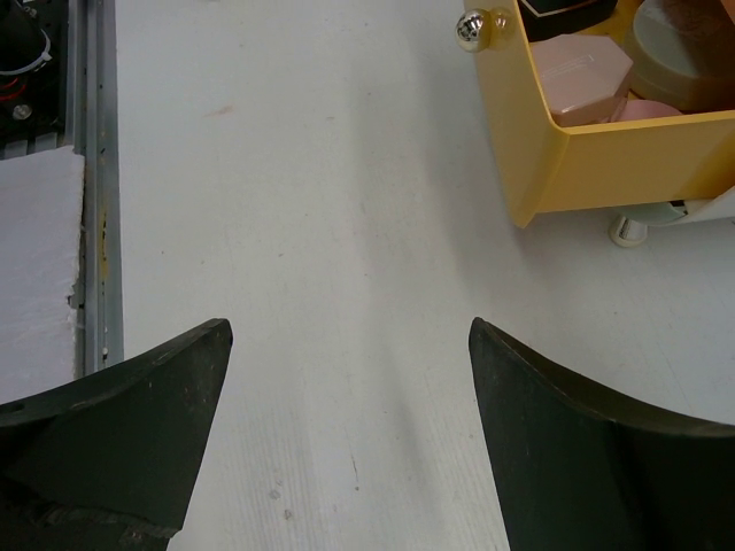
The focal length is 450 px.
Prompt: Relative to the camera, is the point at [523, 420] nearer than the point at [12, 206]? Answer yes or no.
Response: Yes.

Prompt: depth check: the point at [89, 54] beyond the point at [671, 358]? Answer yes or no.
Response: Yes.

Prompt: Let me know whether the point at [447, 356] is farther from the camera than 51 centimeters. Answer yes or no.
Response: No.

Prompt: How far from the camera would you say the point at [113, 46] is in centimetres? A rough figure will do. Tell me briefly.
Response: Looks like 49 centimeters.

